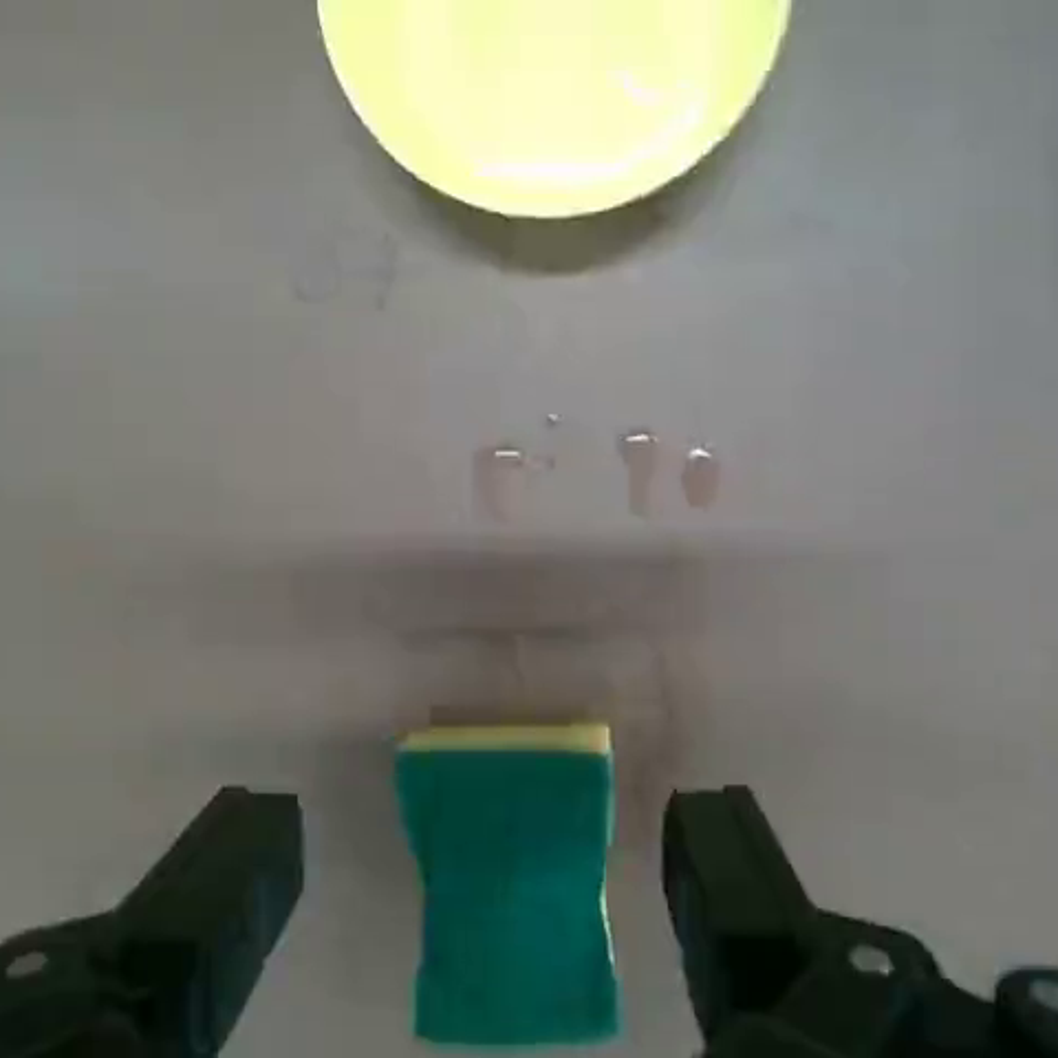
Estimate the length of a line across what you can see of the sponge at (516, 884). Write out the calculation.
True size ~ 5.8 cm
Edge pixels: (421, 887), (604, 883)
Size in the image = sqrt((604 - 421)**2 + (887 - 883)**2) = 183 px
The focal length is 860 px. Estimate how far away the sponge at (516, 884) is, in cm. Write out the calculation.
Distance = focal length * true size / size in the image = 860 * 5.8 / 183 = 27.3 cm
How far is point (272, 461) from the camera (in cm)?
28.2
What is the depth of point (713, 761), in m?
0.29
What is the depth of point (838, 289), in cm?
26.2
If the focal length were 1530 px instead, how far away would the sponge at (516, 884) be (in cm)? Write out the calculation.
Distance = focal length * true size / size in the image = 1530 * 5.8 / 183 = 48.5 cm
